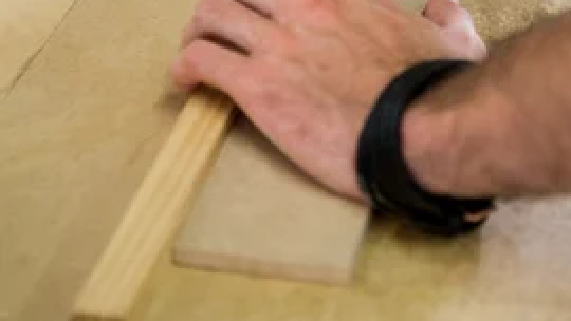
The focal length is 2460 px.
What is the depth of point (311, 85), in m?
1.30
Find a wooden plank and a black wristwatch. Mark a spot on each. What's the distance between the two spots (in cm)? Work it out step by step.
Wooden plank: at (172, 189), depth ≈ 130.1 cm
Black wristwatch: at (394, 167), depth ≈ 126.1 cm
Offset in the image plane ≈ 11.9 cm
Depth offset = 130.1 − 126.1 = 4.0 cm
Distance = √(offset in the image plane² + depth offset²) = √(11.9² + 4.0²) = 12.6 cm
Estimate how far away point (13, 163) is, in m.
1.35
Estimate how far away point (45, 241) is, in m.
1.29
